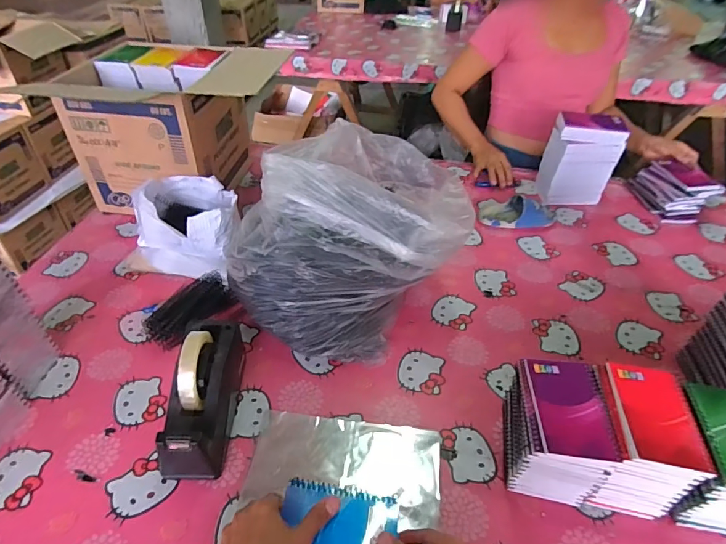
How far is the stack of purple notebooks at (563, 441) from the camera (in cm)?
55.9
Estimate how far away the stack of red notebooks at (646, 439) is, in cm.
55.6
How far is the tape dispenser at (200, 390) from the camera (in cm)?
60.8
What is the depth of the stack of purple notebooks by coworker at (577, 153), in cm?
102.9
